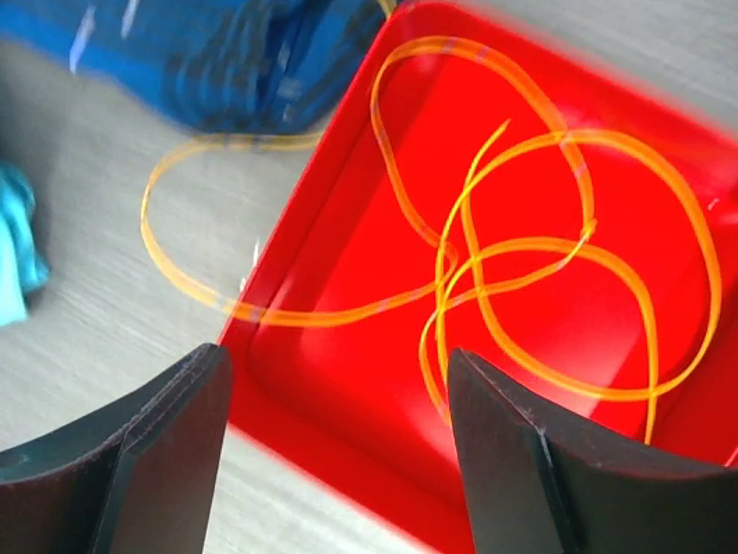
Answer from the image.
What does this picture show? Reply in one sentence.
A dark two-fingered gripper is above a red tray with long, thin orange-yellow strands looping inside it and over its edge, with blue and teal fabric-like items on the grey surface nearby.
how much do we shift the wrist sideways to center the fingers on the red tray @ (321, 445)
0.9 centimeters left.
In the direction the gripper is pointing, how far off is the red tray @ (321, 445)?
2.5 centimeters.
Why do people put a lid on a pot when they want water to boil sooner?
The lid keeps heat and steam in, so the water warms up faster.
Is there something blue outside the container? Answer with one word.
Yes
